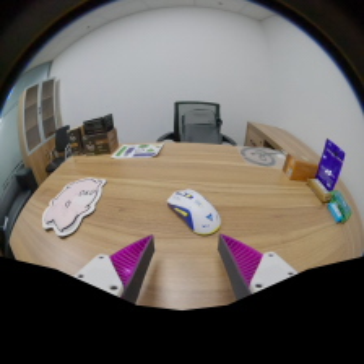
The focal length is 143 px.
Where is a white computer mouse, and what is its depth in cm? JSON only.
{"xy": [194, 210], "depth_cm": 25.5}
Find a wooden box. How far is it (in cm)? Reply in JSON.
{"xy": [301, 166], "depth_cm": 35.5}
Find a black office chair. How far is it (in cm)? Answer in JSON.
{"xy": [198, 120], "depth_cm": 110.7}
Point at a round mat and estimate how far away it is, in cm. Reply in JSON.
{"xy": [262, 156], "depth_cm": 52.2}
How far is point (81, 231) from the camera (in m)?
0.235
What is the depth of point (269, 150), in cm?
58.0
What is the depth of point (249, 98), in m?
1.310
